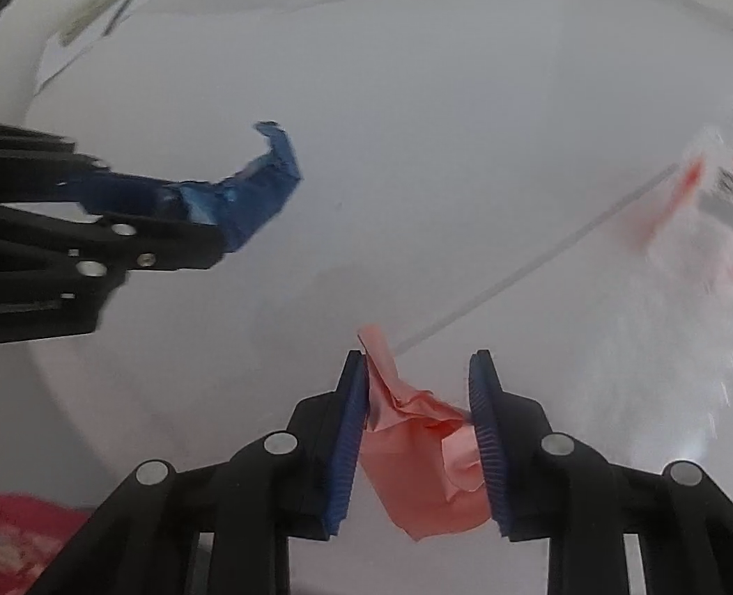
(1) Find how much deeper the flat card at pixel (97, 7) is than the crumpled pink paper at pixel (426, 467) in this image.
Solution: ~34.0 centimetres
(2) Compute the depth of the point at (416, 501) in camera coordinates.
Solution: ~11.6 centimetres
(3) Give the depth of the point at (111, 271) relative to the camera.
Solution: ~10.8 centimetres
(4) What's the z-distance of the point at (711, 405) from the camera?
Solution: ~15.5 centimetres
